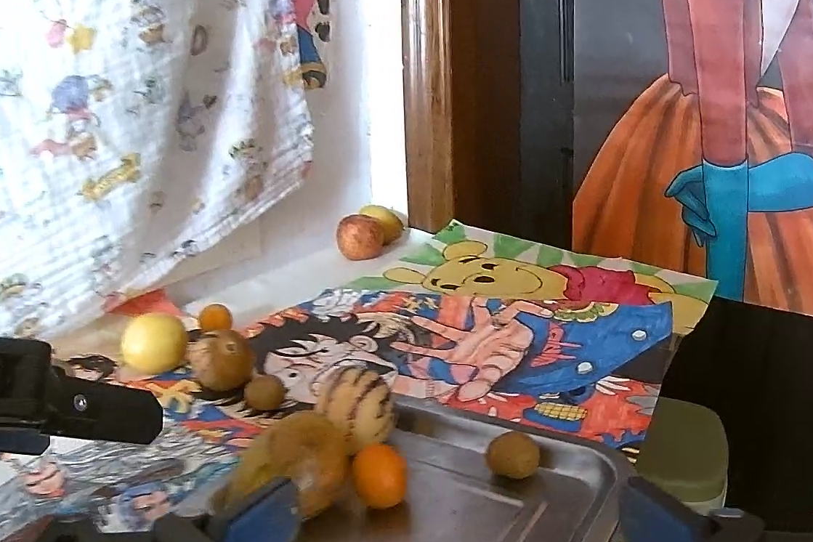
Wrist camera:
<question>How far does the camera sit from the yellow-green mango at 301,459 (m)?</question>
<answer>about 0.256 m</answer>
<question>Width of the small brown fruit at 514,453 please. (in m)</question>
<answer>about 0.029 m</answer>
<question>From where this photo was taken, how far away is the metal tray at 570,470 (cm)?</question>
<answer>about 28.7 cm</answer>
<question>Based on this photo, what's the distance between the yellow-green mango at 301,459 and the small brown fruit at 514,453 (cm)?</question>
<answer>about 10.9 cm</answer>
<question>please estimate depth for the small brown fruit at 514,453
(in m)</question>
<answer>about 0.281 m</answer>
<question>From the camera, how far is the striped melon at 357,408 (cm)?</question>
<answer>about 29.8 cm</answer>
